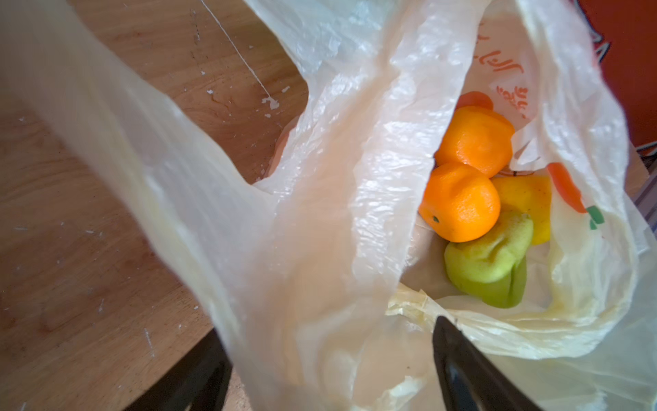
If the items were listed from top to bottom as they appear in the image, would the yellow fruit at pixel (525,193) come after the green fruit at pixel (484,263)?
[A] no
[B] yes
A
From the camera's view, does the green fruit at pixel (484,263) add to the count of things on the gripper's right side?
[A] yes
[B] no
A
